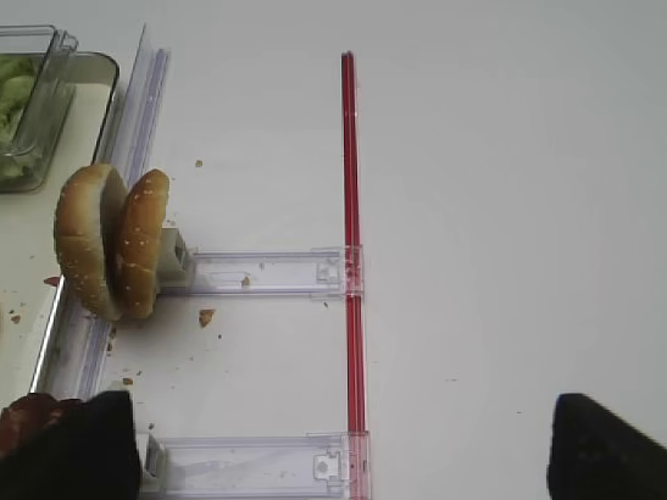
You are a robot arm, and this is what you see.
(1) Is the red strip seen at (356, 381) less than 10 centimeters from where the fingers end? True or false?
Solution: false
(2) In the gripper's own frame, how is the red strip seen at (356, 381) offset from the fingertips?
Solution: right 0.9 centimeters / down 12.3 centimeters / forward 22.0 centimeters
